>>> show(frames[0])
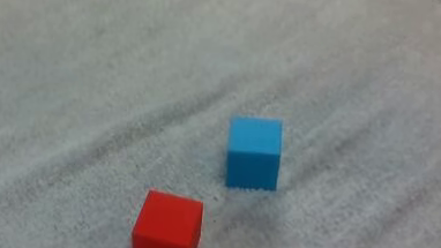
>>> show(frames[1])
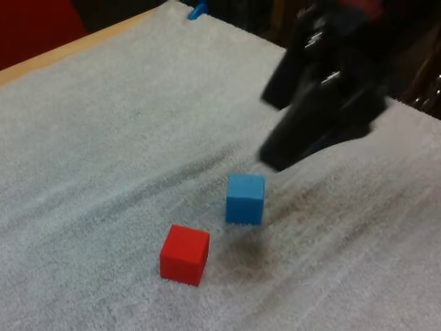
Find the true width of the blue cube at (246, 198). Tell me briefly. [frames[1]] Probably around 4.0 cm.
